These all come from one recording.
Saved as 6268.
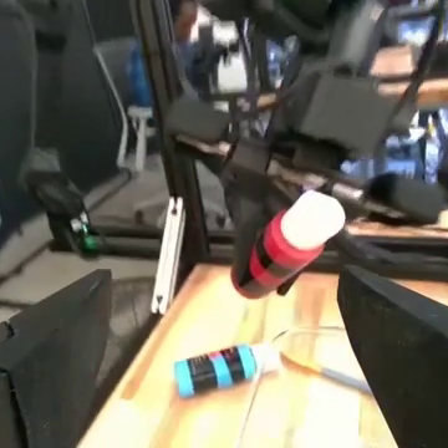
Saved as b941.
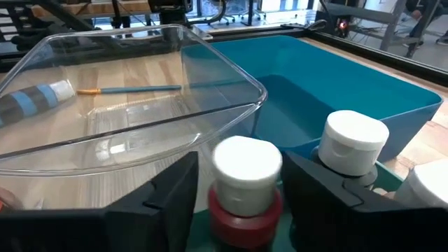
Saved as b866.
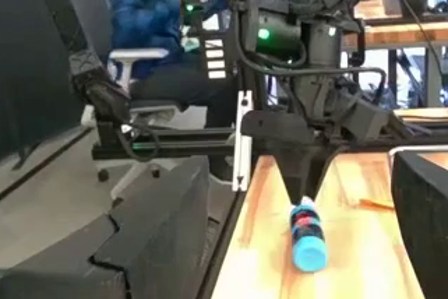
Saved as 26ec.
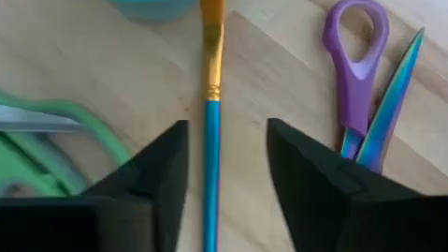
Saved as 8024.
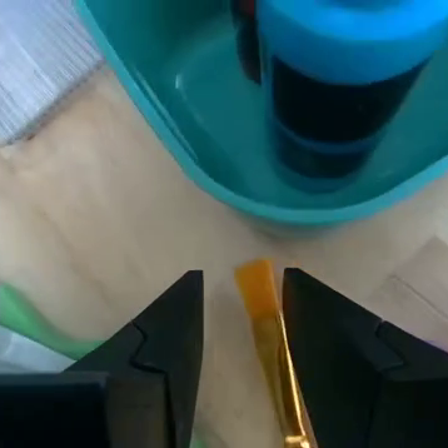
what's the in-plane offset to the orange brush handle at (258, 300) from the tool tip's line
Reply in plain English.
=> Roughly 4 millimeters to the right and 11 millimeters down.
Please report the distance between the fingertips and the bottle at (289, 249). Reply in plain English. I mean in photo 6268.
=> The gap is 119 millimeters.
